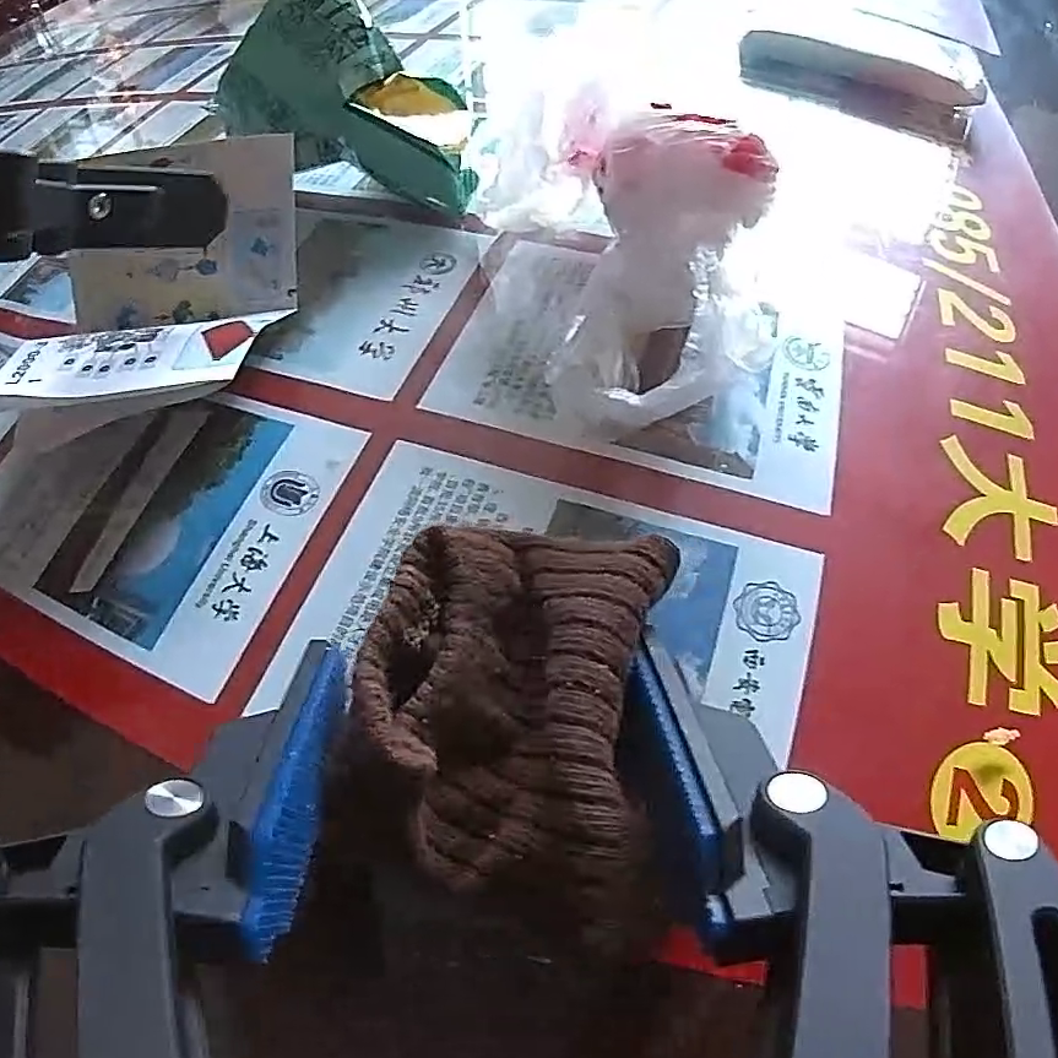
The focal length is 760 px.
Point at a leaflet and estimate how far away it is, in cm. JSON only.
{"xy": [159, 343], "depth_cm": 16.5}
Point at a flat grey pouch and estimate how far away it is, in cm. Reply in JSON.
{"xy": [860, 60], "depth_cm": 27.8}
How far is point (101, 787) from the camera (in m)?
0.122
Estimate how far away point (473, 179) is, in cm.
22.1
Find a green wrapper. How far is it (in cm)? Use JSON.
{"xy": [331, 74], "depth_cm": 19.8}
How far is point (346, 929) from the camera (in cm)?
10.5
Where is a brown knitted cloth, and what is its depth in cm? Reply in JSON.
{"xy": [514, 688], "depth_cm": 11.1}
